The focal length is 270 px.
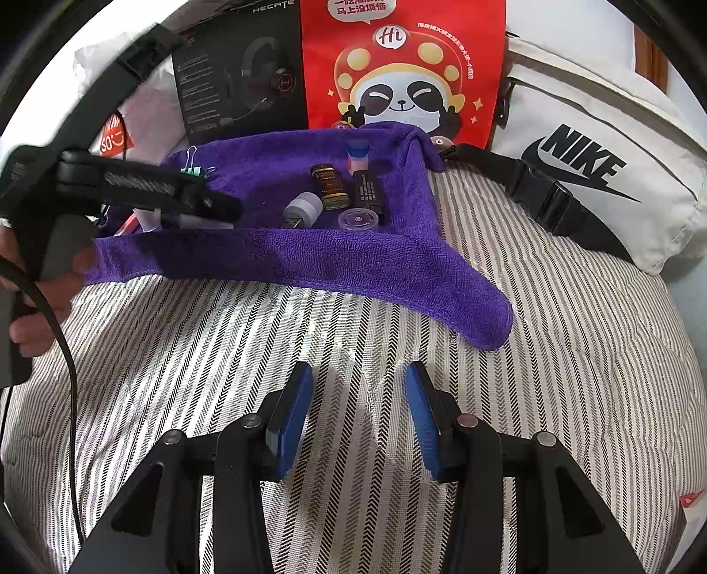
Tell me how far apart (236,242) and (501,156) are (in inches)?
11.45

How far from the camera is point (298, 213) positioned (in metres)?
0.18

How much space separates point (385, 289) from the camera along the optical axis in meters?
0.14

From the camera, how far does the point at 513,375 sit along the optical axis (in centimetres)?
12.0

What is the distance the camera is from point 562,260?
0.582 feet

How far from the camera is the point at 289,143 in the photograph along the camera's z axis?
273mm

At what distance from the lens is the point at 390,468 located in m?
0.10

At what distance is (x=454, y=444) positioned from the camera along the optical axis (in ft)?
0.23

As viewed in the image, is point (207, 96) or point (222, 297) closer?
point (222, 297)

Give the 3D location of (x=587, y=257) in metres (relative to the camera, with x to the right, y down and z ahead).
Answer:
(0.212, -0.039, 0.183)

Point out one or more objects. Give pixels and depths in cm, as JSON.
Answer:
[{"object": "striped bedding", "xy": [354, 331], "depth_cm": 13.9}]

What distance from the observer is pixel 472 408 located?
0.11m

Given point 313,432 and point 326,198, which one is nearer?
point 313,432

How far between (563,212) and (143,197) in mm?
299

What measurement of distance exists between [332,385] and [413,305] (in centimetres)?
6.0

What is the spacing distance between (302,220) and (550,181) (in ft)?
0.72

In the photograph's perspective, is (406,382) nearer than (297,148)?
Yes

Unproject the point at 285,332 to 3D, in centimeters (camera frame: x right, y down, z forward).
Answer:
(-3.9, 1.7, 14.1)
